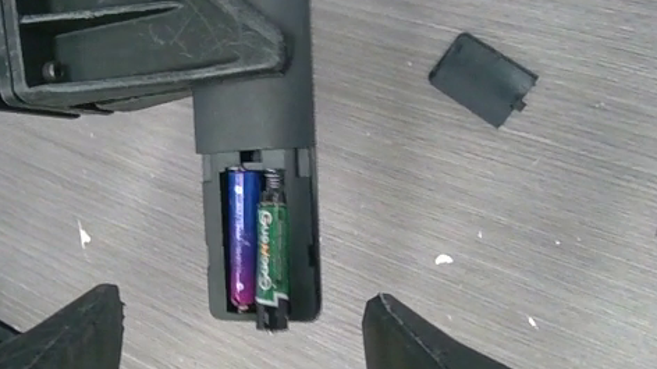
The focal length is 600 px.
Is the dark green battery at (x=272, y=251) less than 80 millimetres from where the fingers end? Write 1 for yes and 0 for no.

1

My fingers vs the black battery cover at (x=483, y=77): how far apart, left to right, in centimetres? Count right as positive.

+14.8

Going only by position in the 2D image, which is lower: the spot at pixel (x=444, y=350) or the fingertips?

the spot at pixel (x=444, y=350)

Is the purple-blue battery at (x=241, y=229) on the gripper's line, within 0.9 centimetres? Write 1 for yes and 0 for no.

0

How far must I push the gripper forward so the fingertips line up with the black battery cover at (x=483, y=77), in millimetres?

239

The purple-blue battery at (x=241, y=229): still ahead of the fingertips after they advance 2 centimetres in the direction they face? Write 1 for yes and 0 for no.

1

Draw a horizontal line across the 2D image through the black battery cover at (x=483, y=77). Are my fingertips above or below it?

below

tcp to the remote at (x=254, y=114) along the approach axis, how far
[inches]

2.5

